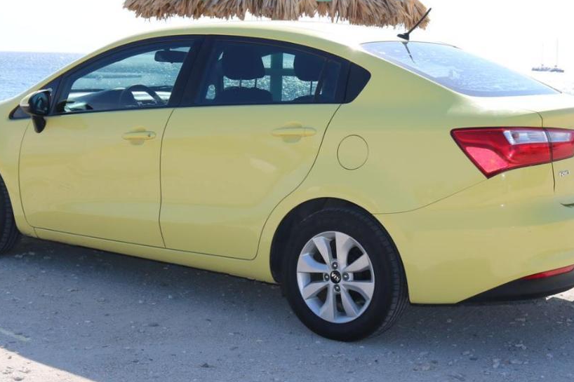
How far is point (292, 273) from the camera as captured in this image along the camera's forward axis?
14.8 ft

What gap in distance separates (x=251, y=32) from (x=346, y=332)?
174 cm

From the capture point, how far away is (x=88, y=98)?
552cm

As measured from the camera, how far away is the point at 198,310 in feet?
16.7

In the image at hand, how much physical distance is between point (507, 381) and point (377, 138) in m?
1.29

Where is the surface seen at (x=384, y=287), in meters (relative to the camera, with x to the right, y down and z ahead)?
(0.47, 0.47, 4.21)

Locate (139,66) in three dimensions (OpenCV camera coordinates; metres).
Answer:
(-0.91, -0.77, 5.28)

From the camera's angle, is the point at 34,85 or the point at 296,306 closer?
the point at 296,306

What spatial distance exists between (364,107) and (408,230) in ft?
2.20

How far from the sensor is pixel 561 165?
4061 mm

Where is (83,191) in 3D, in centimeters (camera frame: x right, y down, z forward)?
(-127, 0, 538)

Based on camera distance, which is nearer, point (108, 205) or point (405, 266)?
point (405, 266)

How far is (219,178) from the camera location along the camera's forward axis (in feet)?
15.6

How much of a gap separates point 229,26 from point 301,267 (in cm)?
148

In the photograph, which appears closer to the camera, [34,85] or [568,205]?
[568,205]

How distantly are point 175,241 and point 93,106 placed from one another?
1.10 metres

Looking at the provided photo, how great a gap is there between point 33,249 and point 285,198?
8.75ft

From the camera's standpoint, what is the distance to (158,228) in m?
5.03

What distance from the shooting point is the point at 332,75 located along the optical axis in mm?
4487

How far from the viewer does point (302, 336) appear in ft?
15.1

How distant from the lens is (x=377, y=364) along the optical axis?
13.8 feet
